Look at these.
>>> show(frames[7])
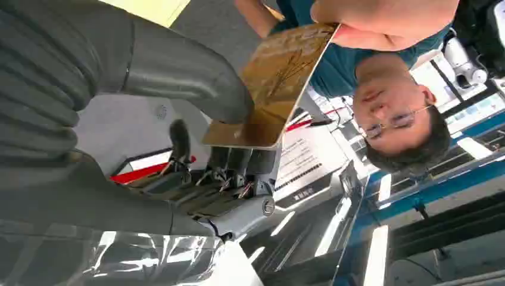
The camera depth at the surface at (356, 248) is 3.30 m.
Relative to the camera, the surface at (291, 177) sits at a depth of 6.73 m.
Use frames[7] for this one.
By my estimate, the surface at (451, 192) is 3.44 m from the camera.
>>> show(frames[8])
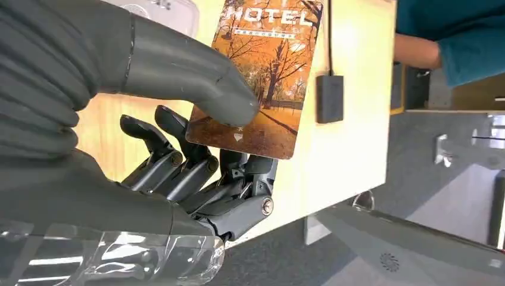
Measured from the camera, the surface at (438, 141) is 2.99 m away.
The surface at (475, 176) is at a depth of 4.08 m.
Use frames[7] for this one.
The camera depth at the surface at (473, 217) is 2.91 m.
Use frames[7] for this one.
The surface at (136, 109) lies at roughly 2.34 m from the camera.
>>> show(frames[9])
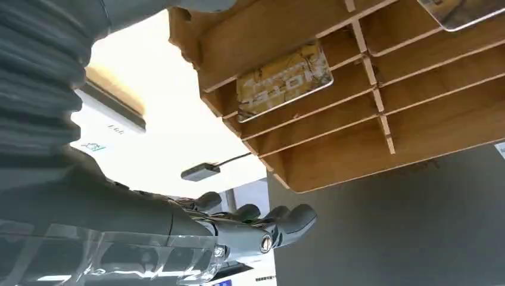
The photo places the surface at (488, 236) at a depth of 0.24 m.
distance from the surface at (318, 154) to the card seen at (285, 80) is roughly 0.13 m
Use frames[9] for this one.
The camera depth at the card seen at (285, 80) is 0.14 m.
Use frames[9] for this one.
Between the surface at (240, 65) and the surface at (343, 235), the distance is 0.24 m.
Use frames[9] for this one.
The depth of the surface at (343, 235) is 0.30 m.
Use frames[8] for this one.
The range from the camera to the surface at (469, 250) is 1.10 m.
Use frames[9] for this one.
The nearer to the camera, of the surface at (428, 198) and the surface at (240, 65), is the surface at (240, 65).
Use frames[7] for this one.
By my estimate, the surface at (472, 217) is 2.91 m from the camera.
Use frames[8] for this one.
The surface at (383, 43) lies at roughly 0.47 m from the camera.
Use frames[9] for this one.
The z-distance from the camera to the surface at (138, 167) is 0.49 m.
